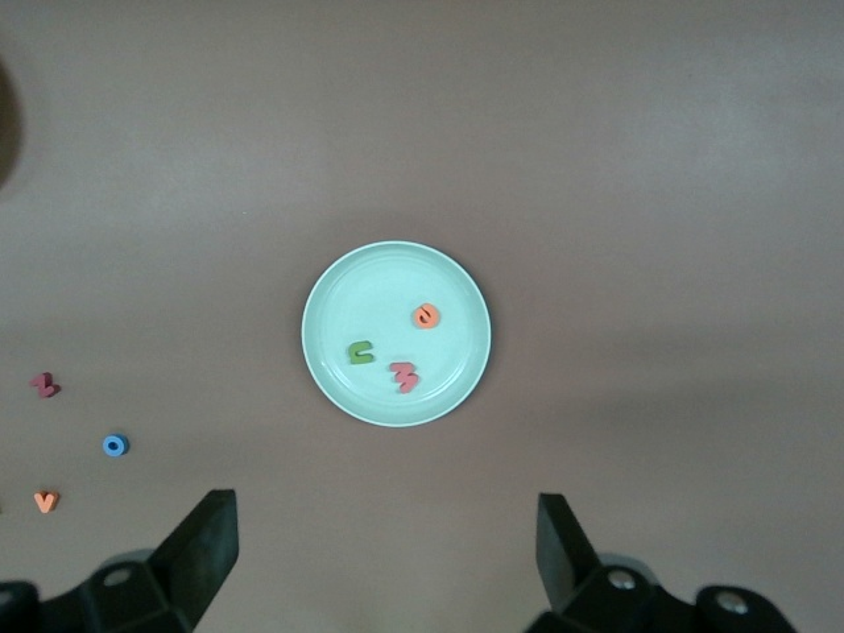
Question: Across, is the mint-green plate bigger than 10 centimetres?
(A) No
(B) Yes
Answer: (B)

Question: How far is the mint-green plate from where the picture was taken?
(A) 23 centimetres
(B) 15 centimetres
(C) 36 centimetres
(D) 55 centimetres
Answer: (D)

